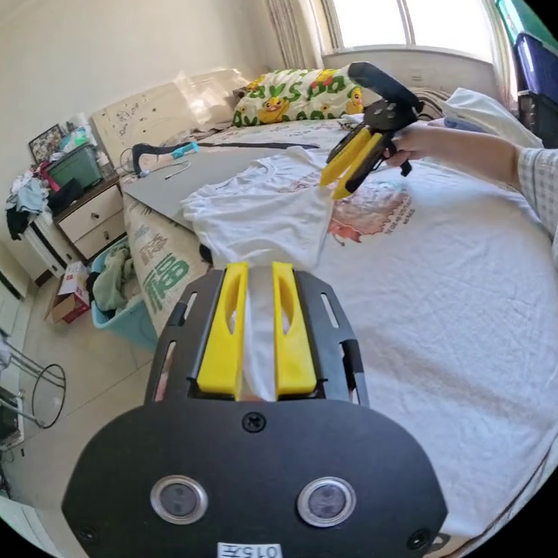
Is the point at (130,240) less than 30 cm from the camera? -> No
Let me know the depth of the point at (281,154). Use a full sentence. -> The camera sees the point at (281,154) at a depth of 65.1 cm.
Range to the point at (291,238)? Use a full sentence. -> The estimated depth of the point at (291,238) from the camera is 31.7 cm.
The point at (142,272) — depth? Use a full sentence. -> The range from the camera to the point at (142,272) is 38.4 cm.
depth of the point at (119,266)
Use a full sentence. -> The point at (119,266) is at a depth of 64.9 cm.
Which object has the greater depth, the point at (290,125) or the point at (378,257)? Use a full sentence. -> Of the point at (290,125) and the point at (378,257), the one farther from the camera is the point at (290,125).
